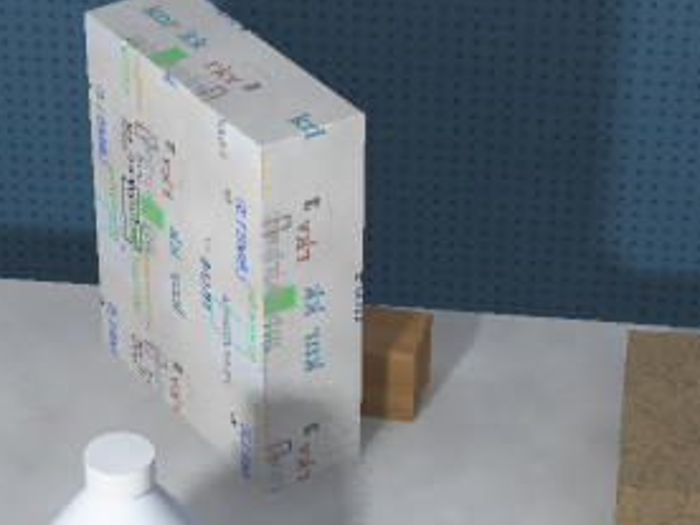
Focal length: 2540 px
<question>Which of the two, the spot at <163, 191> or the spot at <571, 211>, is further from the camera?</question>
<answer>the spot at <571, 211></answer>
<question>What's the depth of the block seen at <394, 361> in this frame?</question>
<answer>1.33 m</answer>
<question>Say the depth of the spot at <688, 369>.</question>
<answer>1.33 m</answer>
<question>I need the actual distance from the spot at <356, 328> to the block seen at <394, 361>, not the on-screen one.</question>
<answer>0.06 m</answer>
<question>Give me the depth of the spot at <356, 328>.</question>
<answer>1.28 m</answer>
